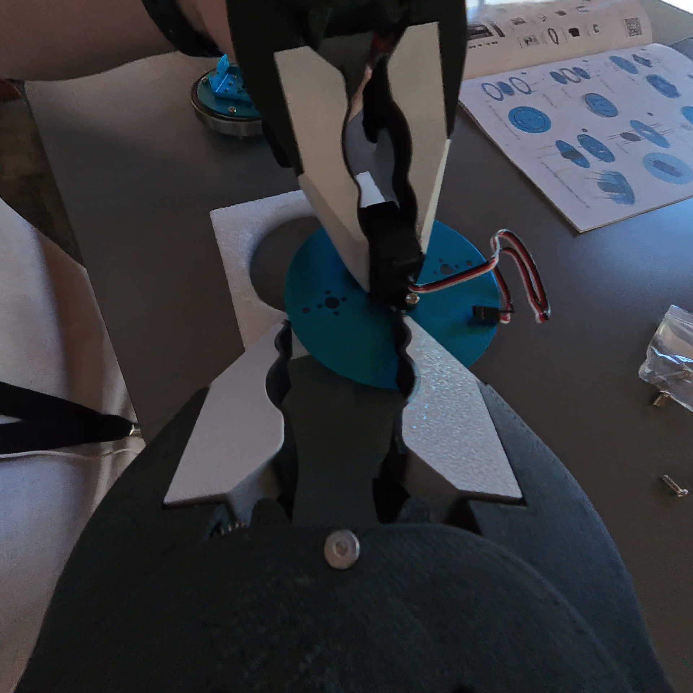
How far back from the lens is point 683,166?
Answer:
25.0 cm
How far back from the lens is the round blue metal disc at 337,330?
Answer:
15.3 cm
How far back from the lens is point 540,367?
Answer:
16.9 cm
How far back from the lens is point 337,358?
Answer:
14.7 cm
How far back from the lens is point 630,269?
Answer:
20.1 cm
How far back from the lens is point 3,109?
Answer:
186.4 cm
